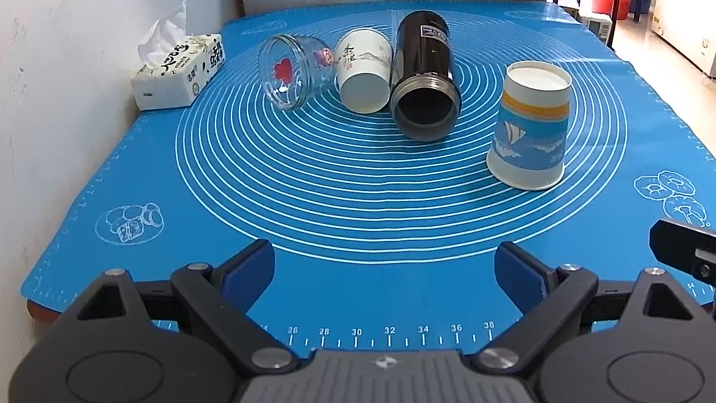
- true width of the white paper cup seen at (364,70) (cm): 5.7
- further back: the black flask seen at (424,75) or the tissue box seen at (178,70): tissue box
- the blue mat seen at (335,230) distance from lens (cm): 27.3
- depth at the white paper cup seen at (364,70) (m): 0.365
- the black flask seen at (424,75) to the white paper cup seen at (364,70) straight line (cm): 7.1
